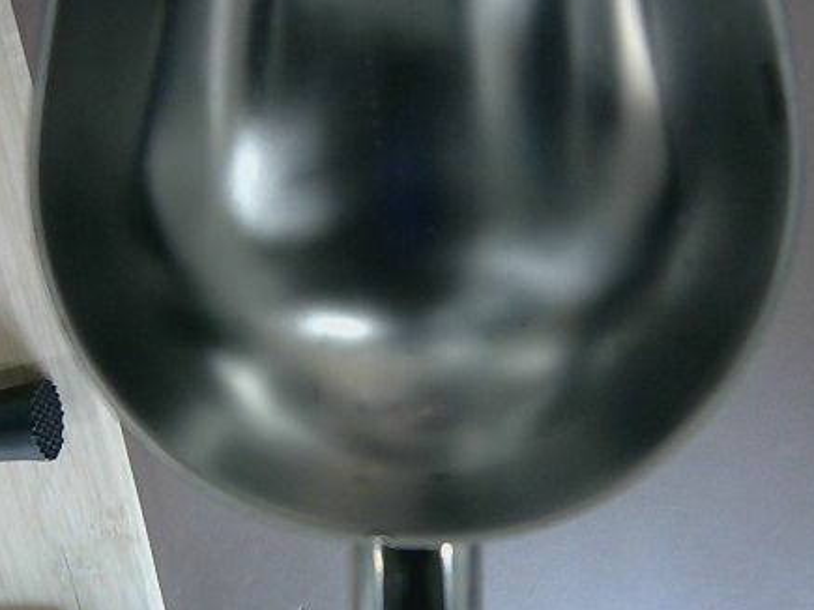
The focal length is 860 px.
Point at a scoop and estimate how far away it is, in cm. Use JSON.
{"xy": [416, 174], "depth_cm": 15.5}
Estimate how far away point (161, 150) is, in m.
0.157
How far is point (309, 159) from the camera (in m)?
0.155
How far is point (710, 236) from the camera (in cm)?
16.6
